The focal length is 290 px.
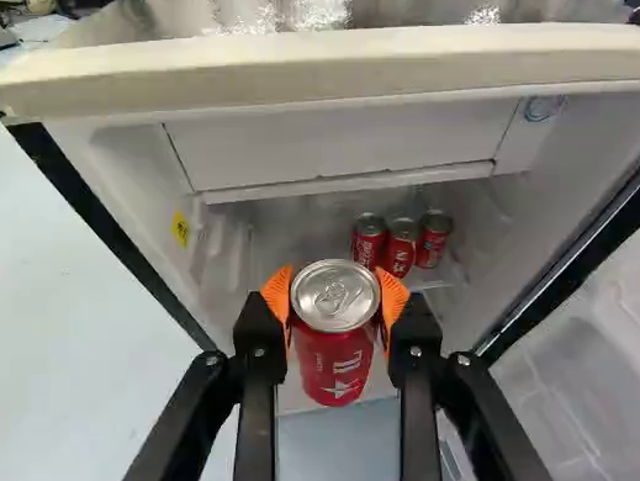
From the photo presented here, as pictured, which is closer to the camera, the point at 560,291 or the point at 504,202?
the point at 560,291

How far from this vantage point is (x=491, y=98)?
0.177 meters

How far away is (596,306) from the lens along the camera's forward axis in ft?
0.769

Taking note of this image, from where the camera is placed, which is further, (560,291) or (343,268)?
(560,291)

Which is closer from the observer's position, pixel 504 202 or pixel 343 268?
pixel 343 268

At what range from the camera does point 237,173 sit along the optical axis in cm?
29.7

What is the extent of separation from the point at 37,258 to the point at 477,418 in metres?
1.488

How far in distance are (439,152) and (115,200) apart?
294 millimetres

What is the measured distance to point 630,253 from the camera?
0.199 m

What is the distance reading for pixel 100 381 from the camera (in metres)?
0.823

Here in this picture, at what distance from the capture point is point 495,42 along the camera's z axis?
0.163 m

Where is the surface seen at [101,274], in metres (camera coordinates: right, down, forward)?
(-0.755, 0.117, 1.061)

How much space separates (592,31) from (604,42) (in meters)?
0.022

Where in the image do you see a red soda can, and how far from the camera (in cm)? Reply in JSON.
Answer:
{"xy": [334, 350], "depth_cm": 16.8}

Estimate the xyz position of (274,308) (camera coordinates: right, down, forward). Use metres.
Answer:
(-0.023, 0.035, 0.152)

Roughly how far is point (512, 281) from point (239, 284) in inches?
15.72

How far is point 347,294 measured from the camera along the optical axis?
173mm

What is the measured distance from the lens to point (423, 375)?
0.381 ft
